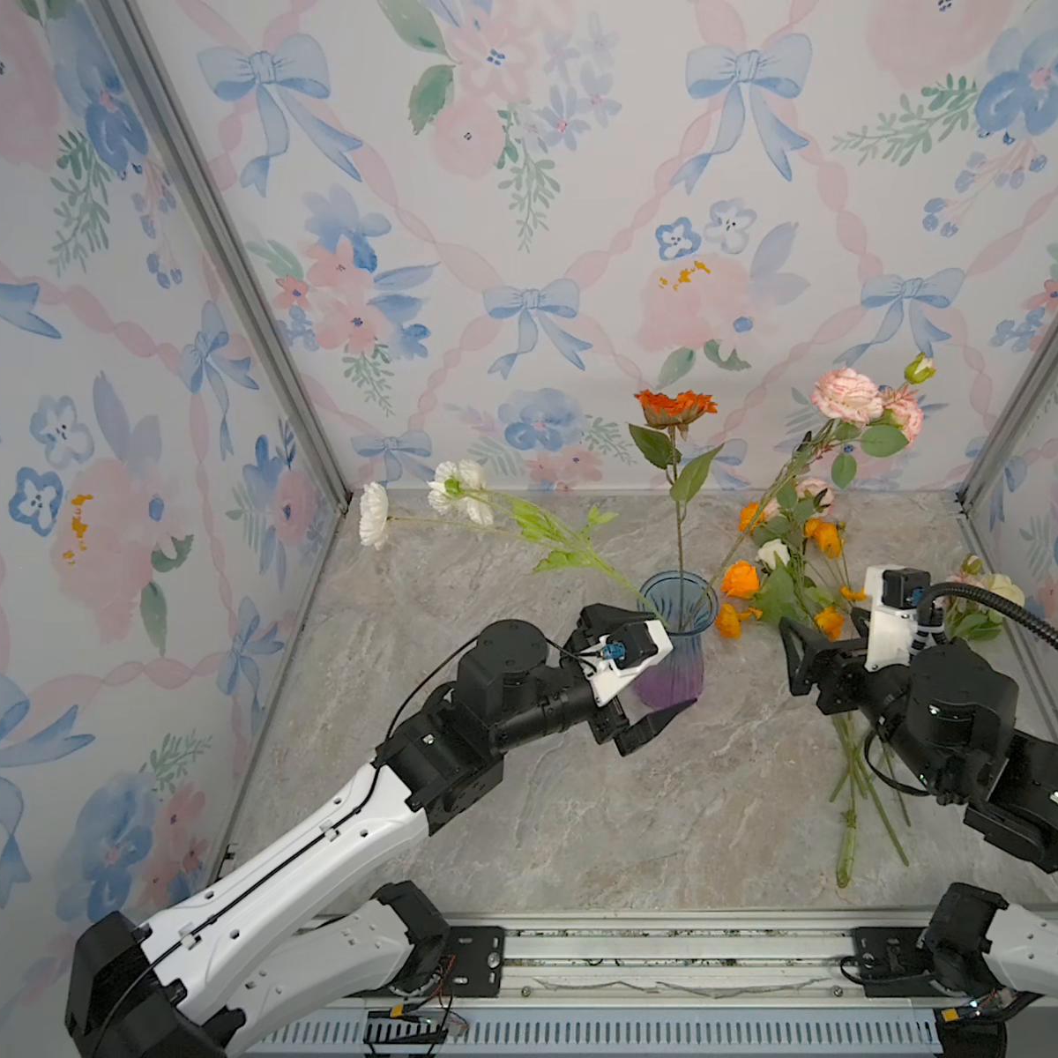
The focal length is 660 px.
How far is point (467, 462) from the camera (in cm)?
70.8
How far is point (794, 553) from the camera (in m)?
1.113
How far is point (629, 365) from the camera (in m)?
1.061
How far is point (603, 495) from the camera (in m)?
1.235
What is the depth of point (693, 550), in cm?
114.6
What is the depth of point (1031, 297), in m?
0.977
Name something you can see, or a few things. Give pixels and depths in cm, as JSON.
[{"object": "white rose flower stem", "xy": [766, 551], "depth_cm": 110.6}, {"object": "white lisianthus flower stem", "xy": [462, 500], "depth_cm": 70.3}, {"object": "pink carnation flower spray", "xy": [852, 410], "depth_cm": 70.3}]
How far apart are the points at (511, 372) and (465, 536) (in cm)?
29.7
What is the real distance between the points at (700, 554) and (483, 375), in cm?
47.2
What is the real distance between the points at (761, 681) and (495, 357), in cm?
65.4
